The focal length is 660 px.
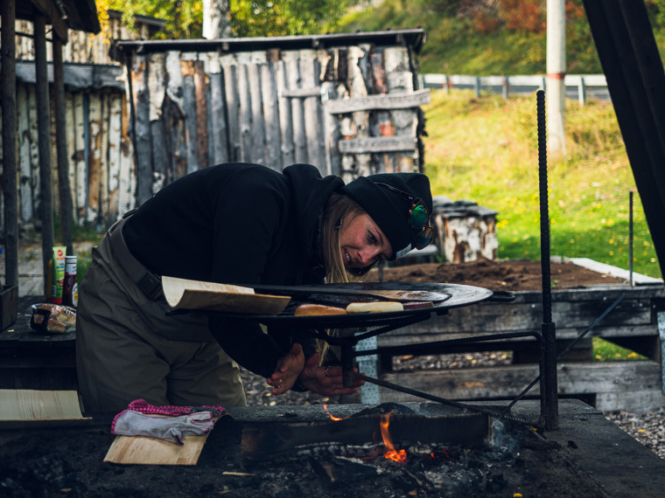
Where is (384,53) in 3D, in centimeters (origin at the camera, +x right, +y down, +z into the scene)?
(65, -243, 822)

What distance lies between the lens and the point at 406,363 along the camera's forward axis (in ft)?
19.5

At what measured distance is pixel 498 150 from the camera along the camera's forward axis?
16.6 metres

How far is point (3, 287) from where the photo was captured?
385cm

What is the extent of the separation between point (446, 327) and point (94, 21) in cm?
399

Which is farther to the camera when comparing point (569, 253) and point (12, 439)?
point (569, 253)

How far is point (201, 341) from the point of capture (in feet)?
9.36

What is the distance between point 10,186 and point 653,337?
437 cm

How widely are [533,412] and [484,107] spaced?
62.8ft

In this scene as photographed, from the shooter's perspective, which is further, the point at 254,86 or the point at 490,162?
the point at 490,162

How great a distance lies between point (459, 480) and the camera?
2082 mm

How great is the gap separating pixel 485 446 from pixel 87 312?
1693 mm

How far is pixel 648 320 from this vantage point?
443 cm

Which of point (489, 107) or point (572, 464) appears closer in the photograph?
point (572, 464)

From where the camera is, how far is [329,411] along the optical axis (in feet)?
8.99

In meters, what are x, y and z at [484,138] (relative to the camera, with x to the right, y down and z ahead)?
(4.07, -2.97, 17.70)

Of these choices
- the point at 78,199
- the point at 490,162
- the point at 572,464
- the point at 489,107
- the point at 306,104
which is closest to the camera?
the point at 572,464

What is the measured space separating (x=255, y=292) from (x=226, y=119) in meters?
6.72

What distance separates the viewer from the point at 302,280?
2666 millimetres

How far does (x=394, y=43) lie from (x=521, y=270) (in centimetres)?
404

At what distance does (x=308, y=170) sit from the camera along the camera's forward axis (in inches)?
102

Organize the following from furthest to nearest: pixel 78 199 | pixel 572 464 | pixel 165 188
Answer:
pixel 78 199
pixel 165 188
pixel 572 464

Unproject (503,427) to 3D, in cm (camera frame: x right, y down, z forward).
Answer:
(64, 67, 248)
